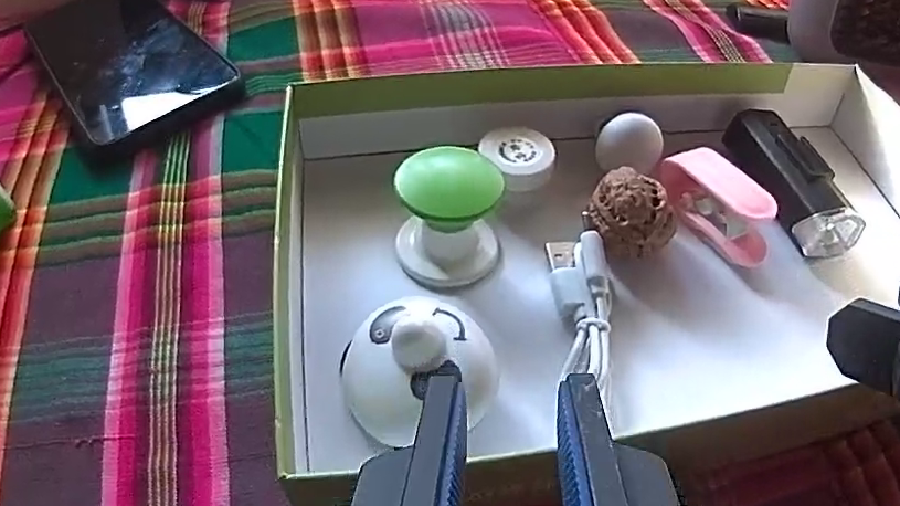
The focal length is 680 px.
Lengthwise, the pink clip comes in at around 5 centimeters.
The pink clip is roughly 3 centimeters across.
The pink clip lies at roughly 22 centimeters from the camera.
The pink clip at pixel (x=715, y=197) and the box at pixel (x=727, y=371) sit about 6 centimeters from each other.
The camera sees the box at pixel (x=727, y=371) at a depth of 20 centimeters.
